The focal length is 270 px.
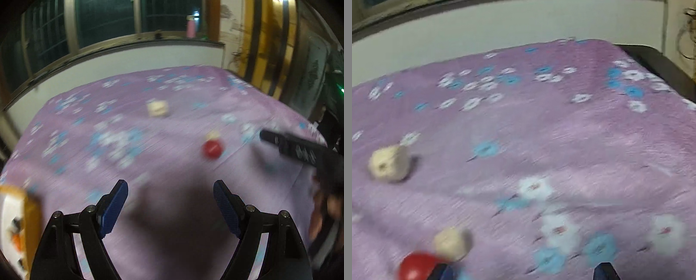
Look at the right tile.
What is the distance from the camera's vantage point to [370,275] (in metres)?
0.14

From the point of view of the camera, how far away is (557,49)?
41.2 centimetres

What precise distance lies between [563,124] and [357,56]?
118.0 cm

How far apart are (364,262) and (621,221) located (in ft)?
0.57

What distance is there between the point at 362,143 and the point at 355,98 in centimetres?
21.0

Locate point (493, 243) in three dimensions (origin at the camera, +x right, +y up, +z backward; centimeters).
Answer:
(-1.9, -6.3, -15.6)

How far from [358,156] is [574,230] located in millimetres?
259

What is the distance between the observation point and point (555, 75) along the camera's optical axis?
33.2 cm

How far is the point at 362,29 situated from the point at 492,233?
1191 mm

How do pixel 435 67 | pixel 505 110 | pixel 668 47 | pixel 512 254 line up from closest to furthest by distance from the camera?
pixel 512 254 → pixel 505 110 → pixel 435 67 → pixel 668 47

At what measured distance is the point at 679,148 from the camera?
0.19 metres

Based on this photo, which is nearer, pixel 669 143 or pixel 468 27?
pixel 669 143

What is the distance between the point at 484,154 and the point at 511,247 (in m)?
0.10

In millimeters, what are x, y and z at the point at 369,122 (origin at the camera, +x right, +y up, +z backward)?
(-221, 36, -342)

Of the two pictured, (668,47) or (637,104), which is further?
(668,47)

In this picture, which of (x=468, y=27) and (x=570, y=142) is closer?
(x=570, y=142)

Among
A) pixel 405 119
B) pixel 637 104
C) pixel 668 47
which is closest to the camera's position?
pixel 637 104

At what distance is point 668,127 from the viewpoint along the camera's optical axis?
215 mm

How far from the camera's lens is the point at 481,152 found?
0.23 meters

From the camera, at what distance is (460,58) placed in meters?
0.47

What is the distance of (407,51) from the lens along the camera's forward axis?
3.430 ft

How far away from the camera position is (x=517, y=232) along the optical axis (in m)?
0.16

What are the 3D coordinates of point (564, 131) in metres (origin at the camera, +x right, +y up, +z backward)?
(0.035, 0.008, -0.235)
